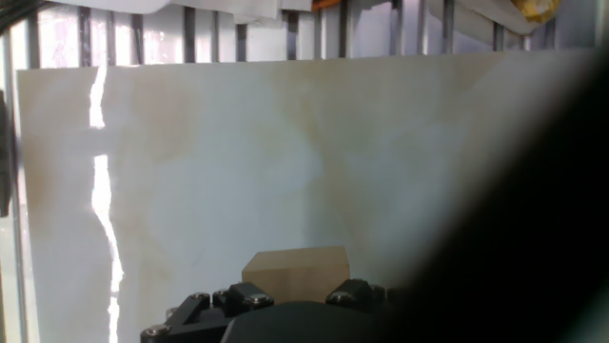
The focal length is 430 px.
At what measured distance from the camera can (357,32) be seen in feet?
1.096

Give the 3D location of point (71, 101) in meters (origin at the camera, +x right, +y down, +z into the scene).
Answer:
(-0.182, -0.051, 0.334)

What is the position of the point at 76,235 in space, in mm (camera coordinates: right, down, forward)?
(-183, 54, 342)

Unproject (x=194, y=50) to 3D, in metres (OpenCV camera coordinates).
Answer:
(-0.088, -0.090, 0.334)

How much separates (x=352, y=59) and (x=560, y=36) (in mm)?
163

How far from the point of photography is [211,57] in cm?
33.5

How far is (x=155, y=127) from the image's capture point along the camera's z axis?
336mm

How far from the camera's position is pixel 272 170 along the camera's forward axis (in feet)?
1.114

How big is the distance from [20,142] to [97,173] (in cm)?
6.4

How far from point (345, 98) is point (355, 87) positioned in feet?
0.038

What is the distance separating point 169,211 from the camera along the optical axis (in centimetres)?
34.1

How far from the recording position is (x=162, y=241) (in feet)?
1.125

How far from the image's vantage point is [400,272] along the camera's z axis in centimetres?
34.7

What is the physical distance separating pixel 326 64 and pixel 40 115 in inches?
8.88

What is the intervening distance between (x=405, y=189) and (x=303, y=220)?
8.6cm

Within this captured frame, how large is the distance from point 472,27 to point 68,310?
0.389 meters

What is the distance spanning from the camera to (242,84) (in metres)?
0.334

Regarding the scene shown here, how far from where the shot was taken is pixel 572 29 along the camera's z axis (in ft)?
1.099
